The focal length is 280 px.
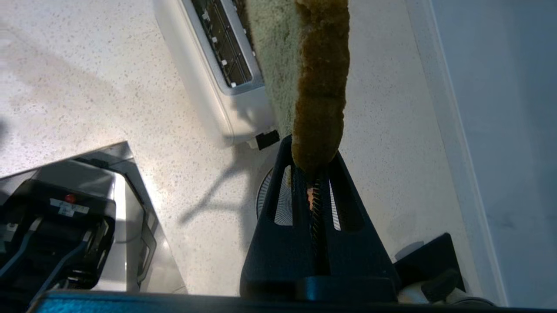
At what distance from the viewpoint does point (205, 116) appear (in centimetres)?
34.8

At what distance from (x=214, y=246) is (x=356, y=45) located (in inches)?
17.70

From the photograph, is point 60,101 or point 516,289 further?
point 516,289

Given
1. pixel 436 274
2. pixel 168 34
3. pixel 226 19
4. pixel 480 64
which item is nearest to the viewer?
pixel 226 19

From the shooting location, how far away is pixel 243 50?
1.002 ft

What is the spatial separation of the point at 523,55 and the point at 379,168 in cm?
29.2

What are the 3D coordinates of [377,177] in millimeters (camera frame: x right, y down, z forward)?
(194, 41, 561)

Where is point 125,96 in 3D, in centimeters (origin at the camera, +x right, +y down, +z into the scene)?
(-23.0, -9.0, 41.5)

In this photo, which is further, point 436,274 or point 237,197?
point 436,274

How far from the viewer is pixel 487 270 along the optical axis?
647 mm

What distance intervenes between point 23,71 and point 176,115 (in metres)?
0.199

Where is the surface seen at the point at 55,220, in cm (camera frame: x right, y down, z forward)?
(-75.7, 21.4, 93.7)

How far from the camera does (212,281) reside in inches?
18.02

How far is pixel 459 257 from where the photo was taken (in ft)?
2.099

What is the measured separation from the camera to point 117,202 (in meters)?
1.019

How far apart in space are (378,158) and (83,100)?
510mm

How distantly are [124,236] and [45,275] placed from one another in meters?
0.244

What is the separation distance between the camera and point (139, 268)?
3.672ft

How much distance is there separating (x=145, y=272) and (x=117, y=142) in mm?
896

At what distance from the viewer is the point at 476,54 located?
0.513m

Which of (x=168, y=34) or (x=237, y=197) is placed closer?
(x=168, y=34)

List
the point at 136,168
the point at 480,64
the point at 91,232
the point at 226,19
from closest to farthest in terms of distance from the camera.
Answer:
the point at 226,19
the point at 136,168
the point at 480,64
the point at 91,232

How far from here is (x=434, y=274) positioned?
0.607 metres
